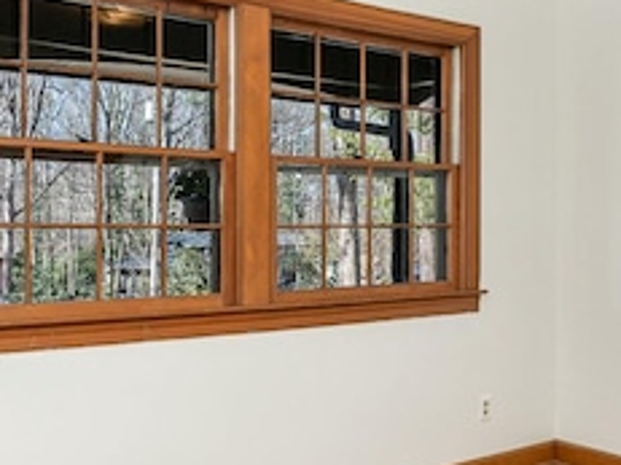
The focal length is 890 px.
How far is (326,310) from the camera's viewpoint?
3.97 meters

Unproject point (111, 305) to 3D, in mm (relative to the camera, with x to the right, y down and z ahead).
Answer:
(-736, 274, 3476)

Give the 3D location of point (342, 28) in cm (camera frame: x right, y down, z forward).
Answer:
(16, -94, 411)

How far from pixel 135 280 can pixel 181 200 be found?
0.38m

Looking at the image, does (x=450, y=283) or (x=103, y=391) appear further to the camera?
(x=450, y=283)

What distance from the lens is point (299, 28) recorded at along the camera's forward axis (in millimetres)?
4010

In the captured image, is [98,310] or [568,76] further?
[568,76]

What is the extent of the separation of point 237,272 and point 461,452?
5.11ft

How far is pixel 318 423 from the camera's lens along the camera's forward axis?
3943mm

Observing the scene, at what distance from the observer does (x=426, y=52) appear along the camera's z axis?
4.46 metres

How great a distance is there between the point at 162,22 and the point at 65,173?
0.72 metres

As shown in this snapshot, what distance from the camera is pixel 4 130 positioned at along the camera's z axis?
332 centimetres

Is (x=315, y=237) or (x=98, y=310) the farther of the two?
(x=315, y=237)

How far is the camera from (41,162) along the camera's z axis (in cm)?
340

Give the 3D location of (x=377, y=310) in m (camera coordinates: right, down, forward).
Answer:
(0.32, 0.36, 4.13)

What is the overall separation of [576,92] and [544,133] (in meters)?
0.28

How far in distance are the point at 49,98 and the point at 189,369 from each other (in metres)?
1.16

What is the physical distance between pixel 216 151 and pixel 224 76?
32 cm

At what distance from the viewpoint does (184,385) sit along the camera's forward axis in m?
3.60

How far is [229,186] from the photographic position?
377 cm

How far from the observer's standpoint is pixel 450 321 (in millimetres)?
4389
